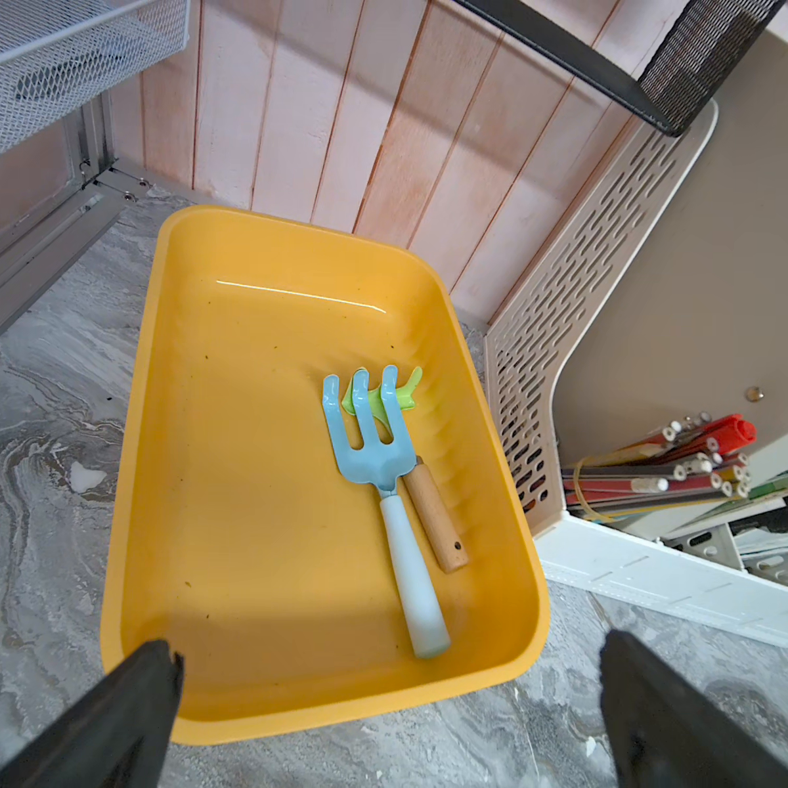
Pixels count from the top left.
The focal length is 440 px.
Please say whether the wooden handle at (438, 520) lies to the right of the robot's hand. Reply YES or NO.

YES

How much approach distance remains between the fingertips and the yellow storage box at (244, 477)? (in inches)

7.9

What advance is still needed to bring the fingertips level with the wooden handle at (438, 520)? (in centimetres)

19.8

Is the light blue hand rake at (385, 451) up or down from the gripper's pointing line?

down

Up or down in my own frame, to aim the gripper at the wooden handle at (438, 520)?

down

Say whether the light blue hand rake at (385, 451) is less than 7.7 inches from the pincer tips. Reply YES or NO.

NO

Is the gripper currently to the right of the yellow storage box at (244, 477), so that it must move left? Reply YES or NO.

YES

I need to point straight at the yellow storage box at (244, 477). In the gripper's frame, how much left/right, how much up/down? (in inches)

4.0 to the left / 4.0 down

